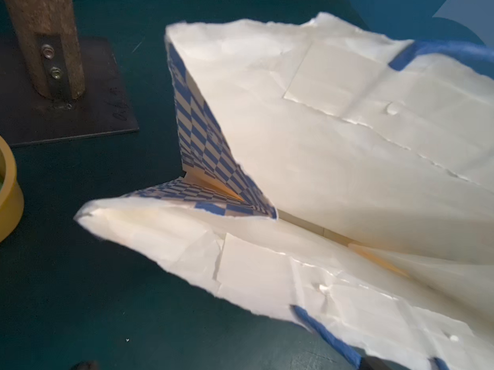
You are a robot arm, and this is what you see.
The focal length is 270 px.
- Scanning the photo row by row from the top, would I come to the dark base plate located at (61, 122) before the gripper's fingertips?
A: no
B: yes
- B
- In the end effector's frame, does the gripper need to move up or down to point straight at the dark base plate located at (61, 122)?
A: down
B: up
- B
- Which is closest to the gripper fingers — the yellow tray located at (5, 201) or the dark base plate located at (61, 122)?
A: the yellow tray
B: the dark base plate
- A
